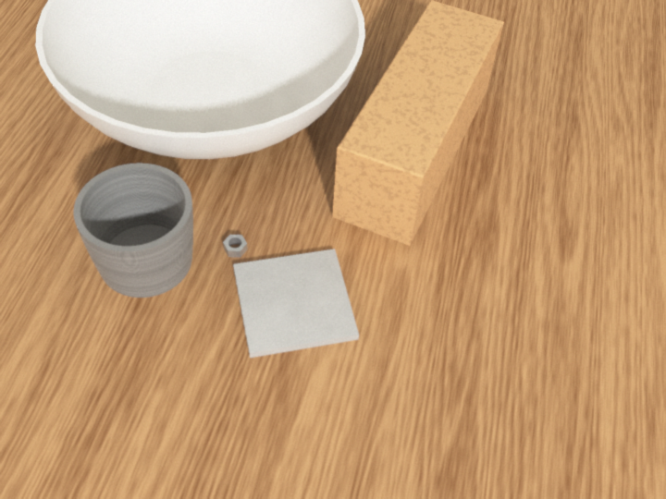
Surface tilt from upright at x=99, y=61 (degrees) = 49 deg
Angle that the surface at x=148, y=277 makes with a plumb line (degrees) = 6 deg
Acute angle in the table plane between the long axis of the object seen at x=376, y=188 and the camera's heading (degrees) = 21 deg
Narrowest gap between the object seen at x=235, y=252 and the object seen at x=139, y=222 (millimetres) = 14 mm
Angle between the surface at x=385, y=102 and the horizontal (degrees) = 0 deg
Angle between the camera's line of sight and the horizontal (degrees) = 52 deg
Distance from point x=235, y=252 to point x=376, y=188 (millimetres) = 71 mm
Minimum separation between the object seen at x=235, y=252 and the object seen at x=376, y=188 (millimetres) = 45 mm
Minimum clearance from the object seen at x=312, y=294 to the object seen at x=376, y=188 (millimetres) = 20 mm
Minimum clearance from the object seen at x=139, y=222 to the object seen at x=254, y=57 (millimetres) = 11 mm
